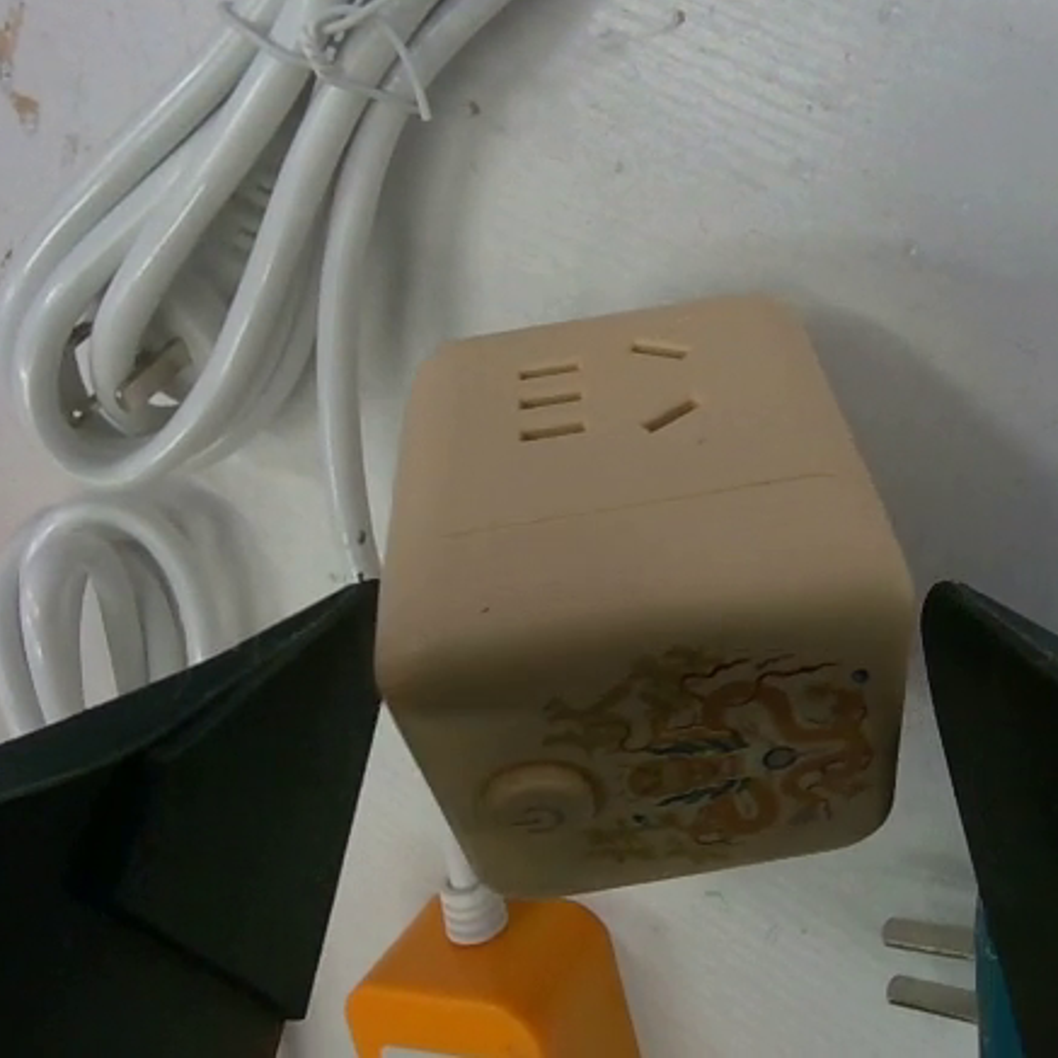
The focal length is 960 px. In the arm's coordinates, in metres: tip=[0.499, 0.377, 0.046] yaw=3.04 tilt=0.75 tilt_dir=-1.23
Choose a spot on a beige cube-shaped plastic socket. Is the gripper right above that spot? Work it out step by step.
Beige cube-shaped plastic socket: at (630, 514)
Where the gripper would land: (654, 606)
Error right in the picture ≈ 0.012 m (measured parallel to the ground, though from here the point appears left of the landing spot)
Error up in the picture ≈ 0.023 m
Picture right, in the arm's axes = (cos(yaw), sin(yaw)) = (cos(3.04), sin(3.04)) = (-0.995, 0.101)
Picture up, in the arm's axes = (-sin(yaw), cos(yaw)) = (-0.101, -0.995)
Move = error right × picture right + error up × picture up = 0.012 × (-0.995, 0.101) + 0.023 × (-0.101, -0.995) = (-0.014, -0.022) m
New position = tip + move = (0.499, 0.377) + (-0.014, -0.022) = (0.485, 0.355) m
Length of the move = √((-0.014)² + (-0.022)²) = 0.026 m
Lined up (within 0.02 m)? 0.026 ≥ 0.02, so no
